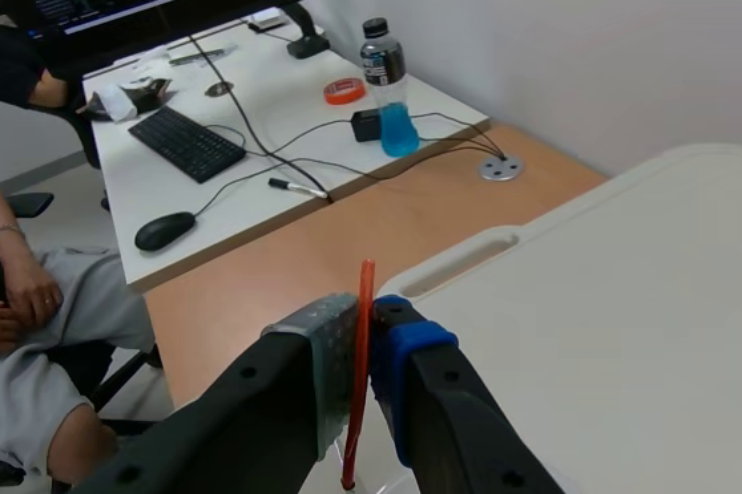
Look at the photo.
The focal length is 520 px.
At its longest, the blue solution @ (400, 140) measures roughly 0.088 metres.
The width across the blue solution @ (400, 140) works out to 0.060 metres.
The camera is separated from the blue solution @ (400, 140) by 0.929 metres.
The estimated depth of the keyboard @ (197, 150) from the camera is 1.064 metres.
